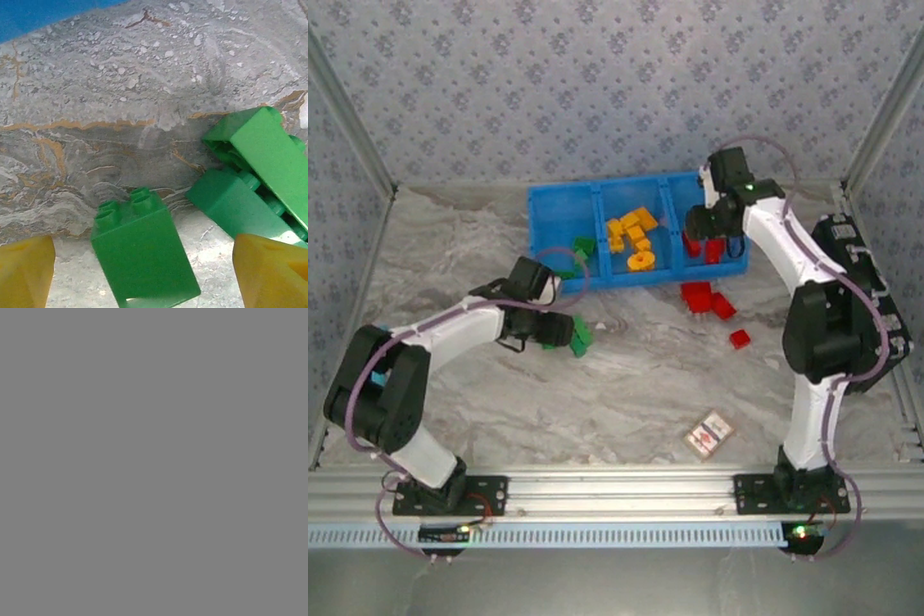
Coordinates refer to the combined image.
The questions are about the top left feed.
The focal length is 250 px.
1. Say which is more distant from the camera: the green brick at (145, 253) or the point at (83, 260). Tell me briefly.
Probably the point at (83, 260).
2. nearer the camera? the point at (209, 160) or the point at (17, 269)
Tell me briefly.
The point at (17, 269), it seems.
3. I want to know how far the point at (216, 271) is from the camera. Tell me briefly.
133 mm.
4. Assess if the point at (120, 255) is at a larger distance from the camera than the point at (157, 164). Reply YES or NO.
NO.
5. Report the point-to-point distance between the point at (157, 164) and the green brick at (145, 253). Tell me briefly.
About 45 mm apart.
